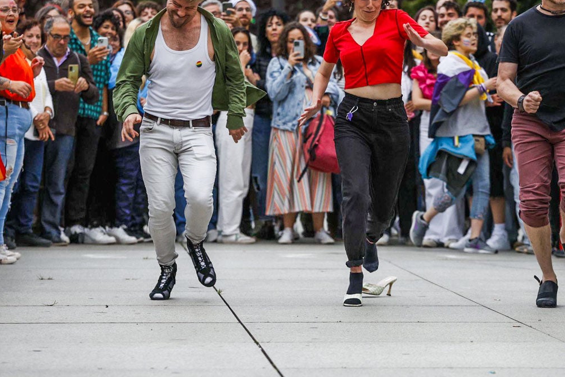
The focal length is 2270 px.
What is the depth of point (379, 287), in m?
14.774
